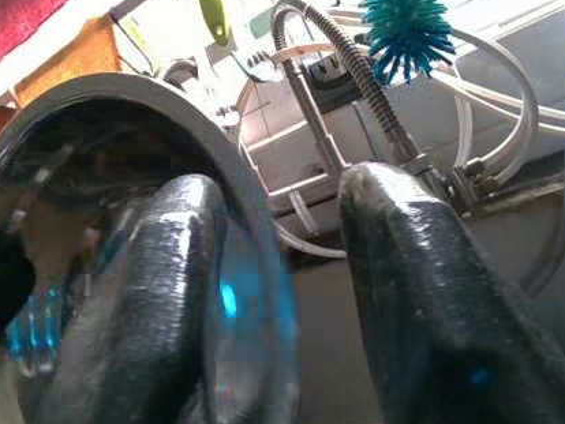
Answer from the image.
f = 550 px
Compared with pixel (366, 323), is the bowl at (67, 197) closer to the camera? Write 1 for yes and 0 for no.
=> 0
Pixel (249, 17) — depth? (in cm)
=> 52.5 cm
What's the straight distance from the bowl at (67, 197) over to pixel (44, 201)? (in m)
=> 0.008 m
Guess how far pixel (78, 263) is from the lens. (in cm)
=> 19.1 cm
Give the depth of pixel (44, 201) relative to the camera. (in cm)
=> 18.5 cm
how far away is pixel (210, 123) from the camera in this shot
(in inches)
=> 5.1 in
